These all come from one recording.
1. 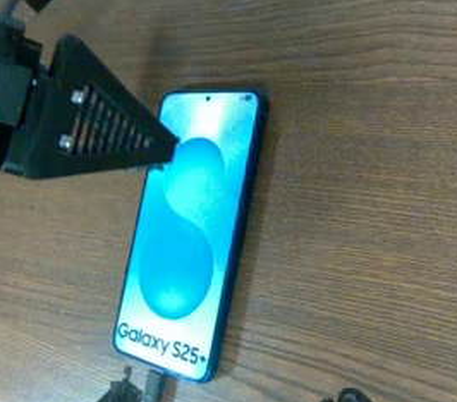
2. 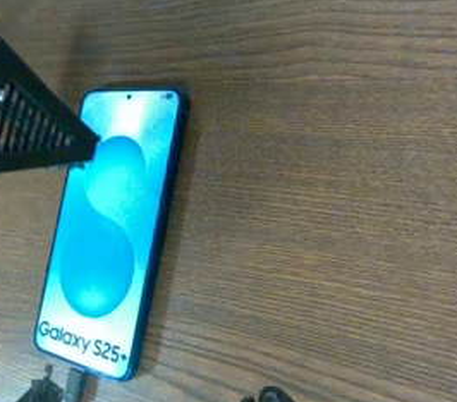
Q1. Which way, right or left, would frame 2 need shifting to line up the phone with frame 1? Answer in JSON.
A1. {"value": "right"}

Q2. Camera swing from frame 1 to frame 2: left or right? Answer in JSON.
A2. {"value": "right"}

